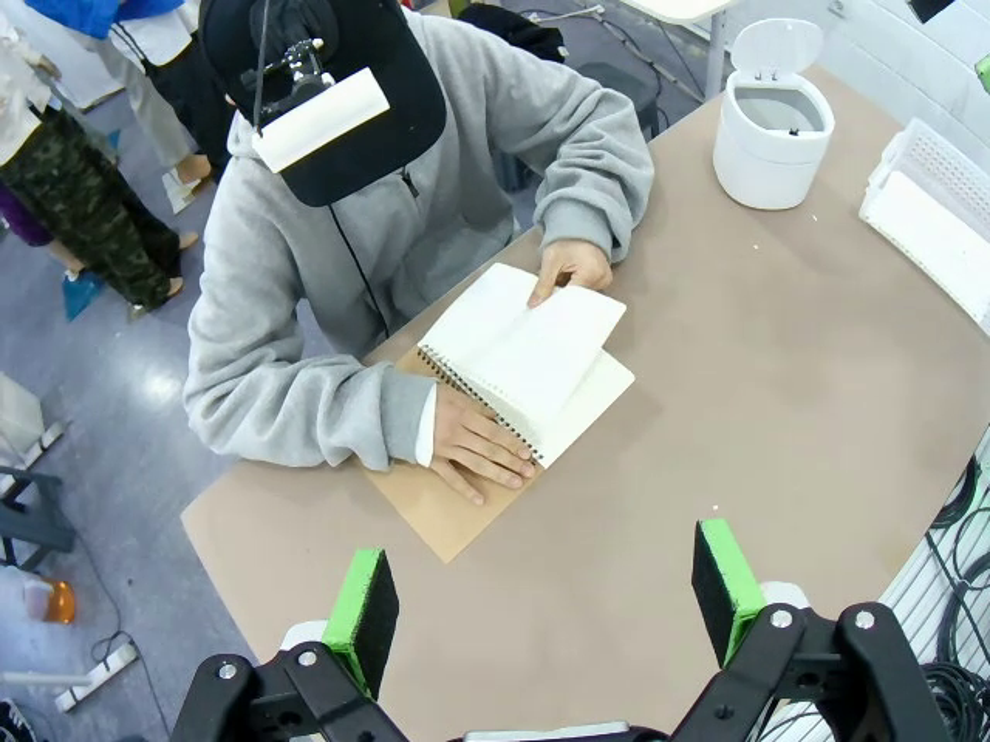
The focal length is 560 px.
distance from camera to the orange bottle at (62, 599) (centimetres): 141.7
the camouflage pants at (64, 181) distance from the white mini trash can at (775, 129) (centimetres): 177.1
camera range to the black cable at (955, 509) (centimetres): 56.1
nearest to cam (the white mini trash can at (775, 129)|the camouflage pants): white mini trash can
